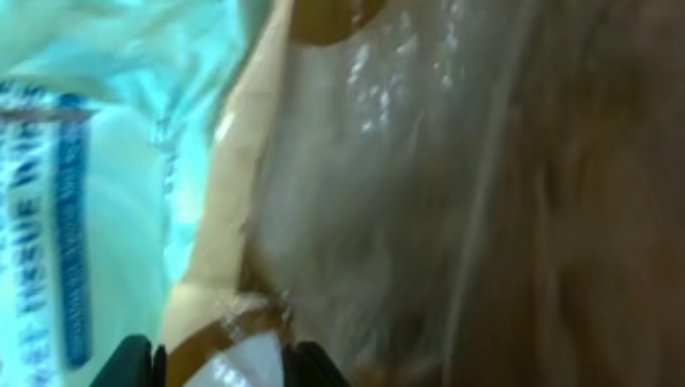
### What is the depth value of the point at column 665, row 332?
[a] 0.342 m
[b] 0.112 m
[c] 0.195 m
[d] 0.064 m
b

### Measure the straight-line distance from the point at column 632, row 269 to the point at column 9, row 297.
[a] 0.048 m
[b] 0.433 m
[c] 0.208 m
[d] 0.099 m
d

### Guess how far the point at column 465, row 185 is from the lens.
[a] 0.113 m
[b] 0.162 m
a

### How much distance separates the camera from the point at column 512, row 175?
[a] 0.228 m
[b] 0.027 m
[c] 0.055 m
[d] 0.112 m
d

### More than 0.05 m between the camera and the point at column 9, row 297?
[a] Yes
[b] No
a

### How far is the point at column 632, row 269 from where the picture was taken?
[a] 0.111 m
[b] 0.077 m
a

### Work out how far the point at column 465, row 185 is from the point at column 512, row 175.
0.008 m

